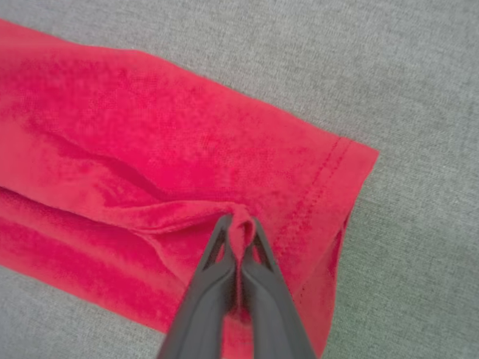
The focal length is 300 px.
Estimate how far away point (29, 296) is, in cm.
16.0
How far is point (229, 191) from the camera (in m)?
0.135
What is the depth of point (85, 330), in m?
0.154
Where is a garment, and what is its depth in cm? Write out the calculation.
Location: (59, 153)
Opposite edges: (36, 277), (127, 50)
Size in pixels = sqrt((127 - 36)^2 + (277 - 50)^2) = 245 px
Real size: about 12.2 cm
Depth = focal length * real size / size in pixels = 300 * 12.2 / 245 = 14.9 cm
